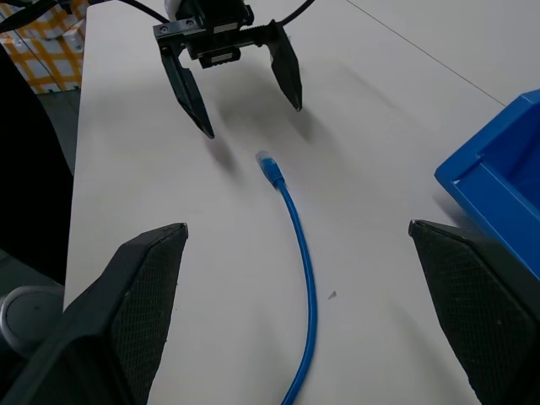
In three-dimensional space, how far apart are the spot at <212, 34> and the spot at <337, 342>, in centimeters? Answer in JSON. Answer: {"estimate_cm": 22.9}
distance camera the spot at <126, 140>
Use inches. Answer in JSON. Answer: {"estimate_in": 12.4}
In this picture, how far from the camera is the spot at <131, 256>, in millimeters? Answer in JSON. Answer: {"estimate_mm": 74}
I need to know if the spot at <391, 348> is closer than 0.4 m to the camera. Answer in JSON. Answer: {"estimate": true}
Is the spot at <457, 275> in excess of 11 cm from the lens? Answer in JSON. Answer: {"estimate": false}
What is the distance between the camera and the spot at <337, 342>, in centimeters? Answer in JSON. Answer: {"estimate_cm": 18.9}
